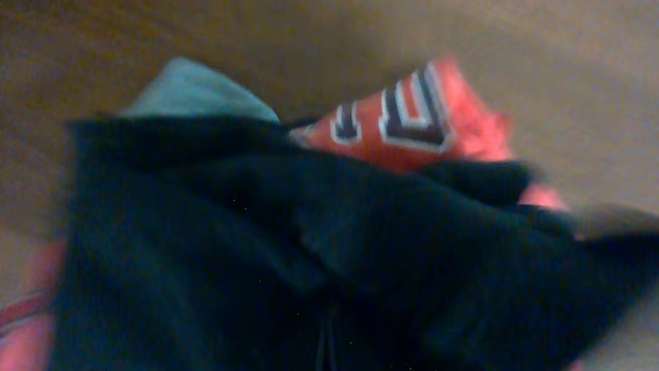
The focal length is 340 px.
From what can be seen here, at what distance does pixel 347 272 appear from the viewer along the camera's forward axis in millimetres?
86

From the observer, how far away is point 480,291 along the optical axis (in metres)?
0.078

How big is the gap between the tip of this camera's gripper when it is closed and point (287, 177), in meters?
0.040

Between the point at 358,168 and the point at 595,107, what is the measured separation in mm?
245

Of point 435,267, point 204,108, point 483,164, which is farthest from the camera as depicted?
point 204,108

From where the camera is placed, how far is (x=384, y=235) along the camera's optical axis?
0.087 m

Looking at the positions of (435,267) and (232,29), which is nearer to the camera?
(435,267)

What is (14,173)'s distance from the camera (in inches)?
9.38

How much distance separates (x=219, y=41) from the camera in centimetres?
24.2

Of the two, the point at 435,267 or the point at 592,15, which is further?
the point at 592,15

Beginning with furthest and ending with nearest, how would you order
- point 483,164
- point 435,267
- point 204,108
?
1. point 204,108
2. point 483,164
3. point 435,267

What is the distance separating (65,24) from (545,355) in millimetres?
331

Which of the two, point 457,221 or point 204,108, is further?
point 204,108

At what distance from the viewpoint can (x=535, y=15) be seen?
0.807 ft

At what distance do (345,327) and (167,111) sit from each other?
21.6cm

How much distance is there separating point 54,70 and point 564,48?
375 millimetres

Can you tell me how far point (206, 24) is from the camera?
24.2cm

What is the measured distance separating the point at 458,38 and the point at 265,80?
0.477 feet

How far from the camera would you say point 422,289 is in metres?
0.081

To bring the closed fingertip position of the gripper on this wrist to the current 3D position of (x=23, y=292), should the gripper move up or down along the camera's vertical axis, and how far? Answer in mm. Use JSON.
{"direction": "down", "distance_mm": 42}

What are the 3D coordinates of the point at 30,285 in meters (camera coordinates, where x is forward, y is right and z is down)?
(0.238, -0.216, 0.072)

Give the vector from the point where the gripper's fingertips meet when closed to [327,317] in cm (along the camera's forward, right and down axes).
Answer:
(-2.2, 0.0, -0.5)

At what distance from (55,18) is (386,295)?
0.996 ft

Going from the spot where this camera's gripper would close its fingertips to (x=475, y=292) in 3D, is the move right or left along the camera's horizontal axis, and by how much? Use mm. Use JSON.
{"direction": "right", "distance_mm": 35}

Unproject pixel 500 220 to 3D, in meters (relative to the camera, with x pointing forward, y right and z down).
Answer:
(0.086, 0.044, 0.009)

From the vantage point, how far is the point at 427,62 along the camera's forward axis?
0.801ft

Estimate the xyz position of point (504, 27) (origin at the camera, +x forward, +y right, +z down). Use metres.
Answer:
(0.245, 0.128, -0.118)
